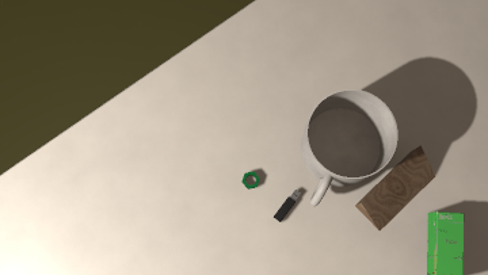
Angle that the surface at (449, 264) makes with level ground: 0 degrees
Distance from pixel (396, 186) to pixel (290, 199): 12.5cm
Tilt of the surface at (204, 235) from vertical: 90 degrees
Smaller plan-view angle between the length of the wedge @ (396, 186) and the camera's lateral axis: 43 degrees
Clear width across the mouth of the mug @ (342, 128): 9.6cm
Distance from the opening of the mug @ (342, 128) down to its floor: 8.4cm
